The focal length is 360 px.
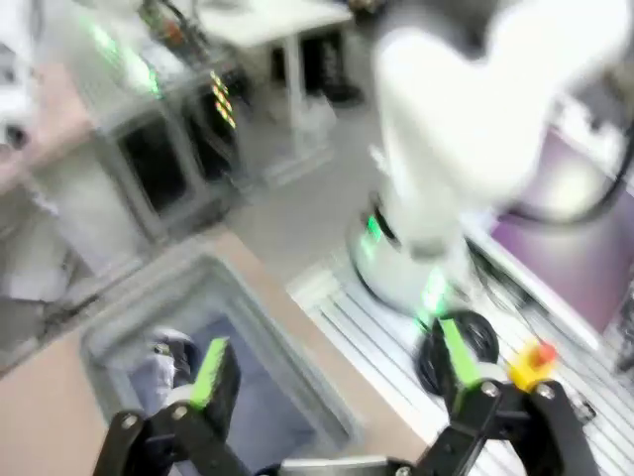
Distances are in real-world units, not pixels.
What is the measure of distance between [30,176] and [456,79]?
1.328 m

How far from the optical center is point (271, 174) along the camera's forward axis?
1920 millimetres

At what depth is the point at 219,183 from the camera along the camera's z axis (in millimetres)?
1693

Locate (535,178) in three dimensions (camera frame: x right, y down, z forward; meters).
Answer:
(0.464, -0.138, 0.661)

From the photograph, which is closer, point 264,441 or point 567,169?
point 264,441

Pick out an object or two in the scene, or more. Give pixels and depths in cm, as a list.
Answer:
- basket (134, 323): 39.5 cm

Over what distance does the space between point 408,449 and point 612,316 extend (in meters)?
0.483

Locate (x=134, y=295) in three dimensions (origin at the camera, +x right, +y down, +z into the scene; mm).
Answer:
(-216, 60, 383)

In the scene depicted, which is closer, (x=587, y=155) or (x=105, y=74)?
(x=587, y=155)

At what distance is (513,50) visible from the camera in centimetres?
28.4

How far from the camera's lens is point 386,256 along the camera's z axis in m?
0.550

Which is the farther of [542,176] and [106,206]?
[106,206]

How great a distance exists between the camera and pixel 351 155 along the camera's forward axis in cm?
201.8

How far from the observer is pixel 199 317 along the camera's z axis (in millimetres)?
441

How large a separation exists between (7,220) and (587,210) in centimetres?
270.7

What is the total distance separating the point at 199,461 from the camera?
0.077 metres

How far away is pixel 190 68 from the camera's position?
124.0 centimetres

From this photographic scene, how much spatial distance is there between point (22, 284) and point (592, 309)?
2.240m
